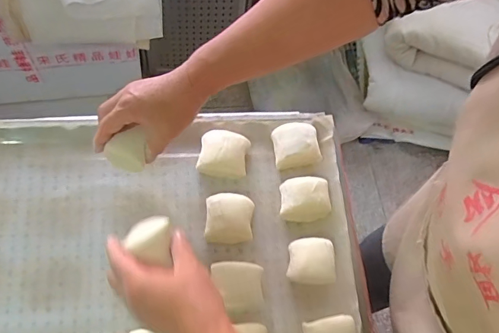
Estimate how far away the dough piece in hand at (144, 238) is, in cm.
39.4
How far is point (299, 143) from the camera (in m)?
0.541
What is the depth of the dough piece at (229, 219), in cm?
52.9
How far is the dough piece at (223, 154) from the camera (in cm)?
55.5
